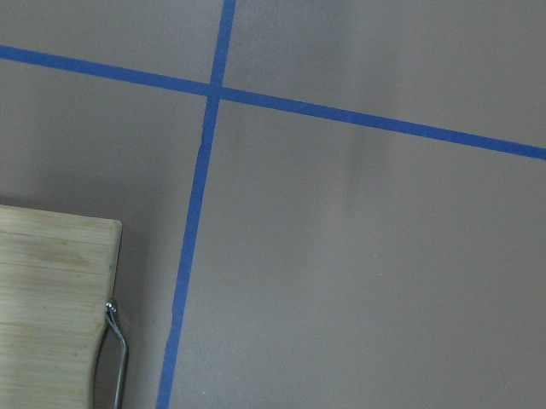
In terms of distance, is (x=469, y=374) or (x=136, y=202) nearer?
(x=136, y=202)

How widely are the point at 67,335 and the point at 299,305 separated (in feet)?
0.594

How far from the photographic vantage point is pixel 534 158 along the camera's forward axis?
35.9cm

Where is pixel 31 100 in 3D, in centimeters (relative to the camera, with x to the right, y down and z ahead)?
(-19.1, -8.1, 30.9)

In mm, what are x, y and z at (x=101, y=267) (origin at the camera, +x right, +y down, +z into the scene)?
(-131, 49, 300)

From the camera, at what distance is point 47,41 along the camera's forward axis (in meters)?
0.310

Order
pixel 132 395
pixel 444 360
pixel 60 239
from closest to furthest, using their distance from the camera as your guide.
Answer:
pixel 60 239, pixel 132 395, pixel 444 360

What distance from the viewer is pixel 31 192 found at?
30.9 cm

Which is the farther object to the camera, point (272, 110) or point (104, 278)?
point (272, 110)

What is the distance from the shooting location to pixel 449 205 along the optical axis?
350mm

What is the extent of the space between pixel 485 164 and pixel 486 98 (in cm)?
5.9

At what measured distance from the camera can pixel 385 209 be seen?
1.126ft

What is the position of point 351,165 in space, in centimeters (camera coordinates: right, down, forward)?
(6.6, -3.2, 33.9)

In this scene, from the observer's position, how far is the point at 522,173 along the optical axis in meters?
0.358

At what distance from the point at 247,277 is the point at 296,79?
172 mm

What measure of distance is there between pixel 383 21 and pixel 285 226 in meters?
0.197

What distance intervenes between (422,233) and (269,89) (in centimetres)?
18.3

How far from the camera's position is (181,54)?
0.322 metres

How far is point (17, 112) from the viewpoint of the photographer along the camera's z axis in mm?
308

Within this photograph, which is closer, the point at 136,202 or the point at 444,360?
the point at 136,202

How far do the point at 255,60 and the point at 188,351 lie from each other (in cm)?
24.7

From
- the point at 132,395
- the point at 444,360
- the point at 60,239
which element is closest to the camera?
the point at 60,239

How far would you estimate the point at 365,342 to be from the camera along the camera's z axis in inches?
13.46
